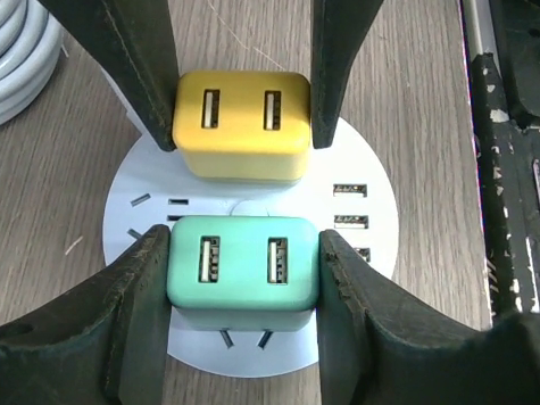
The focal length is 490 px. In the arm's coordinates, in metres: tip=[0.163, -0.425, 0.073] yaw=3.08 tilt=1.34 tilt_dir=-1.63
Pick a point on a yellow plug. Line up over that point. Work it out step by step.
Yellow plug: at (240, 125)
Spot straight below the gripper: (240, 239)
Gap right in the image ≈ -0.001 m
Gap up in the image ≈ 0.026 m
Image right, in the arm's axes = (cos(yaw), sin(yaw)) = (cos(3.08), sin(3.08)) = (-0.998, 0.062)
Image up, in the arm's axes = (-sin(yaw), cos(yaw)) = (-0.062, -0.998)
Move = gap right × image right + gap up × image up = -0.001 × (-0.998, 0.062) + 0.026 × (-0.062, -0.998) = (-0.001, -0.026) m
Goal = tip + move = (0.163, -0.425) + (-0.001, -0.026) = (0.162, -0.451) m
Length of the move = √((-0.001)² + (-0.026)²) = 0.026 m
Lined up before moving (within 0.02 m)? 0.026 ≥ 0.02, so no
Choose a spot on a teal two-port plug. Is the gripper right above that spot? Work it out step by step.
Teal two-port plug: at (243, 259)
Spot straight below the gripper: (240, 239)
Gap right in the image ≈ 0.001 m
Gap up in the image ≈ -0.012 m
Image right, in the arm's axes = (cos(yaw), sin(yaw)) = (cos(3.08), sin(3.08)) = (-0.998, 0.062)
Image up, in the arm's axes = (-sin(yaw), cos(yaw)) = (-0.062, -0.998)
Move = gap right × image right + gap up × image up = 0.001 × (-0.998, 0.062) + (-0.012) × (-0.062, -0.998) = (0.000, 0.012) m
Goal = tip + move = (0.163, -0.425) + (0.000, 0.012) = (0.163, -0.413) m
Length of the move = √(0.000² + 0.012²) = 0.012 m
Lined up (within 0.02 m)? 0.012 < 0.02, so yes
